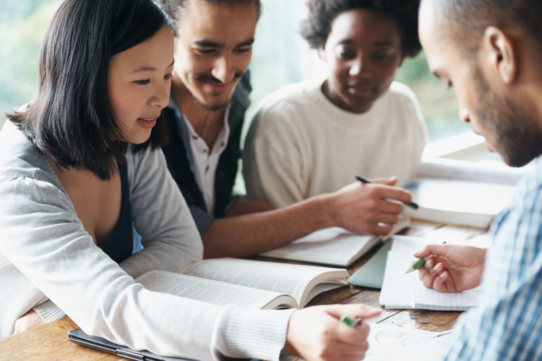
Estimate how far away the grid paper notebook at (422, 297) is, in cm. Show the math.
Edge pixels: (381, 288), (480, 288)
True size ≈ 21.3 cm
Size in the image = 480 - 381 = 99 px
Focal length ≈ 520 px
Depth = focal length × true size / size in the image = 520 × 21.3 / 99 = 111.9 cm
